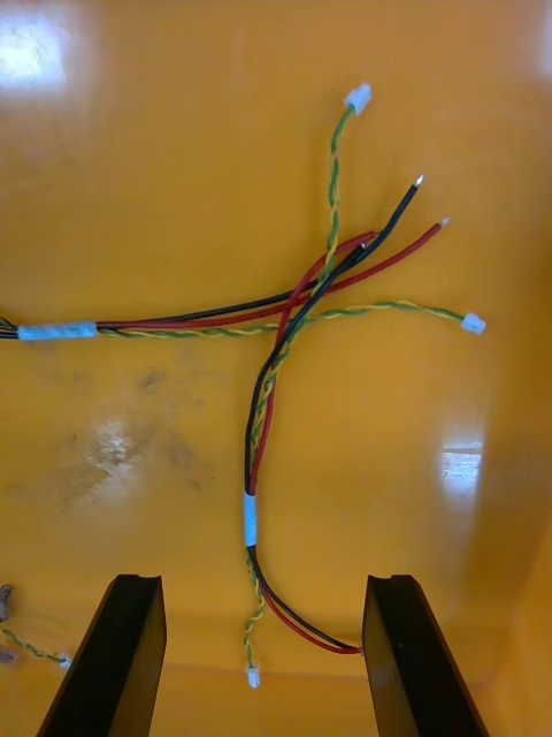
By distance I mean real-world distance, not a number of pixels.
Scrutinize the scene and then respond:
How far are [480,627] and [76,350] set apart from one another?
0.627 feet

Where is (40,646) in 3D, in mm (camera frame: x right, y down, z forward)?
(-105, 129, 208)

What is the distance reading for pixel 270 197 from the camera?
0.382ft

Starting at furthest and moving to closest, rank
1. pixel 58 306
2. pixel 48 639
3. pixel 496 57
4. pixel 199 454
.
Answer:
pixel 48 639 > pixel 199 454 > pixel 58 306 > pixel 496 57

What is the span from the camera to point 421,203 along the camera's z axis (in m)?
0.12

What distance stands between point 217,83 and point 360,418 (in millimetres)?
101

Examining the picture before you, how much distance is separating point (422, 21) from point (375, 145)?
26 mm

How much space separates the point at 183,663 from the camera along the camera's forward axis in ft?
0.68

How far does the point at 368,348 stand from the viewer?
0.439 ft

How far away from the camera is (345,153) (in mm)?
111

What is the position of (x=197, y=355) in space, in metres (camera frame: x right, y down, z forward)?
(-0.021, -0.004, 0.138)

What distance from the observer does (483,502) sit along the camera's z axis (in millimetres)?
157

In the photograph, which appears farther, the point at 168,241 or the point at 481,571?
the point at 481,571

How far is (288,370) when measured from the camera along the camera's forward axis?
138mm

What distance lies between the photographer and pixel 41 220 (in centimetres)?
12.2

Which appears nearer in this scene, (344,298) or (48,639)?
(344,298)

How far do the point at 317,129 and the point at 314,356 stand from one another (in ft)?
0.20

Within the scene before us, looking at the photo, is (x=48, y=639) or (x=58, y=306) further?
(x=48, y=639)

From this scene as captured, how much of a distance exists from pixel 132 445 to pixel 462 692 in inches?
4.53

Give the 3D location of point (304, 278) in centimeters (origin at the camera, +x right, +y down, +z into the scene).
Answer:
(1.0, -2.4, 12.1)

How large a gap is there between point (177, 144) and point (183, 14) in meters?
0.03

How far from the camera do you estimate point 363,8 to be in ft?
0.32

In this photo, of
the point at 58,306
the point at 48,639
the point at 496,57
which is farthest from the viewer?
the point at 48,639
